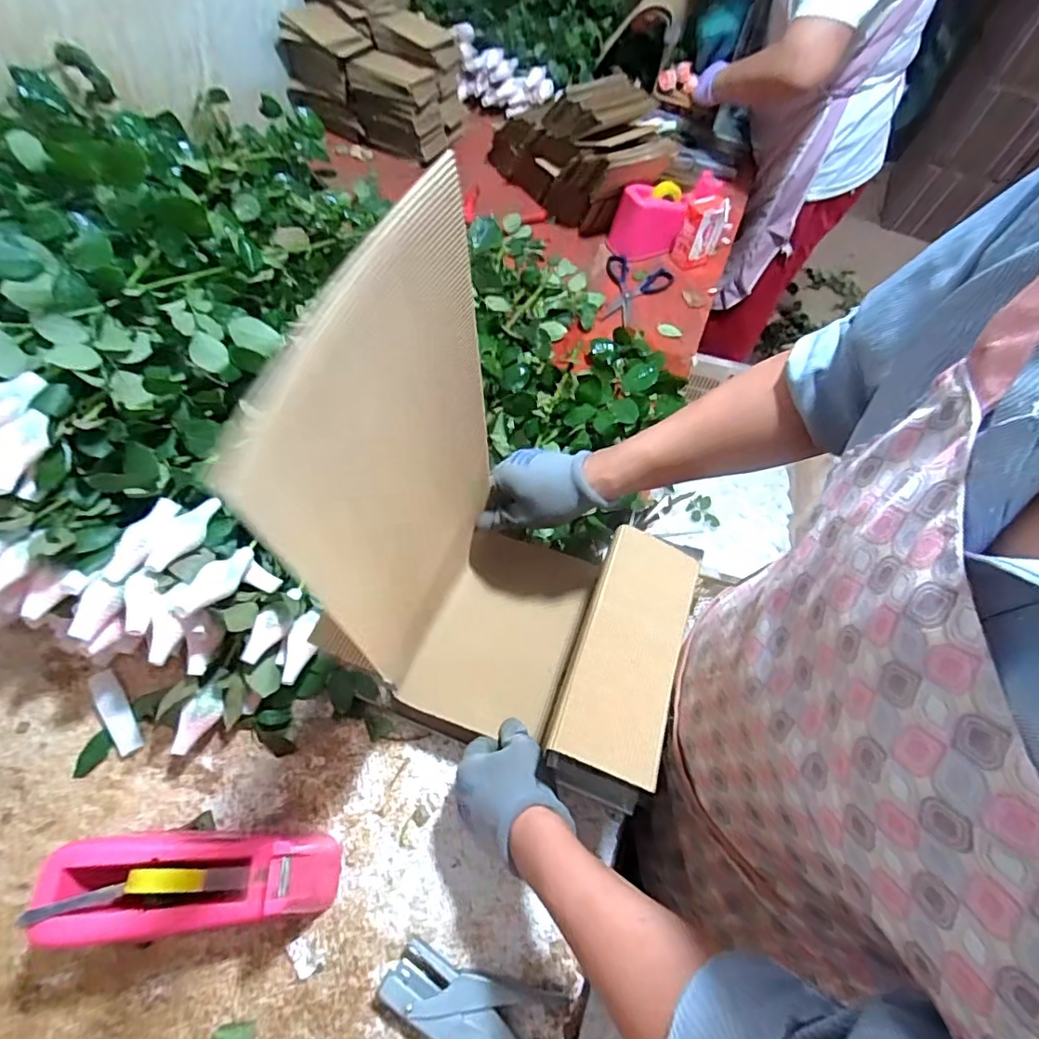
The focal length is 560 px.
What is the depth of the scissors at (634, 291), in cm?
98.0
